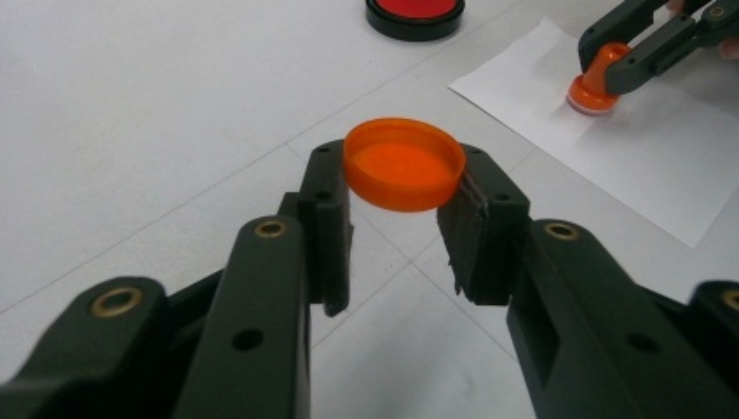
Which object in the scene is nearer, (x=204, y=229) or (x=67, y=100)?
(x=204, y=229)

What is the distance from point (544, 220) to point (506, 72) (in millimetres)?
187

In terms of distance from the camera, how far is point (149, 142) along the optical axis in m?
0.198

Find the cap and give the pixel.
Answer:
(403, 163)

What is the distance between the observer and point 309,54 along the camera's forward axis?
243 mm

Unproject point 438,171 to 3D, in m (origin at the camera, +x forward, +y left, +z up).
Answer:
(0.101, -0.018, 0.010)

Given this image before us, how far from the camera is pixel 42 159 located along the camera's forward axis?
0.621 ft

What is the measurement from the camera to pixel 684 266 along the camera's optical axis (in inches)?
6.54

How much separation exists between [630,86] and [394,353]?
0.581 feet

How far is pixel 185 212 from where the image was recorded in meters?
0.175

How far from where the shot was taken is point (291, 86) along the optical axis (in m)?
0.226

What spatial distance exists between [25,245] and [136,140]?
2.69 inches

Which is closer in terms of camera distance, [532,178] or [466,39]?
[532,178]

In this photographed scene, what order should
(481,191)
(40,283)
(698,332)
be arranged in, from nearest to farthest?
(698,332) < (481,191) < (40,283)

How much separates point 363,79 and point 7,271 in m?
0.195

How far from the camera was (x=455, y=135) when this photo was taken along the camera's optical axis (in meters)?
0.207

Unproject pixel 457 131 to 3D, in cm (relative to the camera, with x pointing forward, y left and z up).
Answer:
(20.8, -4.8, 4.3)

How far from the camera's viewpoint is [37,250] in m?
0.162
